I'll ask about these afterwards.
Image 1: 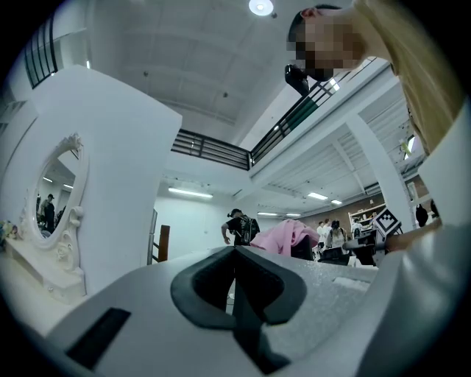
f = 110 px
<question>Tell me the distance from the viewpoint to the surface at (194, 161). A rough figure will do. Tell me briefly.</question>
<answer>8 feet, roughly.</answer>
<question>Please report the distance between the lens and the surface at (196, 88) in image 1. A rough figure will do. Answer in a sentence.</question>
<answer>I'd say 11 feet.</answer>
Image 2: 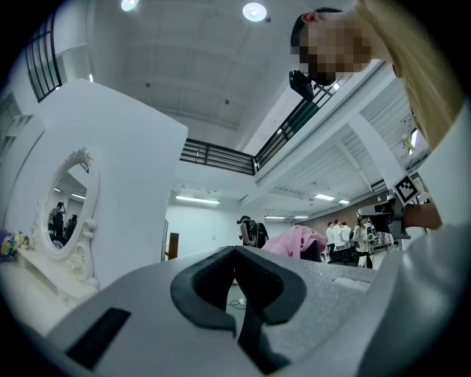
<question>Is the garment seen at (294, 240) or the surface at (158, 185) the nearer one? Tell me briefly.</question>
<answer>Closer: the garment seen at (294, 240)</answer>
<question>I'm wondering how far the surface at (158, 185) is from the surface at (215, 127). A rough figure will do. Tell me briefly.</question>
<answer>Somewhere around 18 feet.</answer>
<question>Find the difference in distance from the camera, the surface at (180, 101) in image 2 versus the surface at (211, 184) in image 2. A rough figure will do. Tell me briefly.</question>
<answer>About 3 feet.</answer>
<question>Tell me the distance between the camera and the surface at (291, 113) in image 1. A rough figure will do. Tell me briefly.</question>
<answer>8 feet from the camera.</answer>
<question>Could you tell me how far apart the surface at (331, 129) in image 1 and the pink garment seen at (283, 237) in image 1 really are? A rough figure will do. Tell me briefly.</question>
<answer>Just about 6 feet.</answer>
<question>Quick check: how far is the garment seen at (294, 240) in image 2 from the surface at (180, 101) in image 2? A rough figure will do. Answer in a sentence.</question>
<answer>That's roughly 19 feet.</answer>
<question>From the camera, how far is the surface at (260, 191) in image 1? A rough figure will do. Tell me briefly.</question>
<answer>Roughly 12 feet.</answer>
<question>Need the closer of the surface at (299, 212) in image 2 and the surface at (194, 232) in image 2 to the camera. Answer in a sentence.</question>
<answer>I'd say the surface at (194, 232) in image 2.</answer>
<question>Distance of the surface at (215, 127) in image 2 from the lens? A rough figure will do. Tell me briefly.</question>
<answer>Close to 17 feet.</answer>
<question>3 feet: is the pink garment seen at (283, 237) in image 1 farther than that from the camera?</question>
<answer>No.</answer>
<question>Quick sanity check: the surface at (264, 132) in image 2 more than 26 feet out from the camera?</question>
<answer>No.</answer>
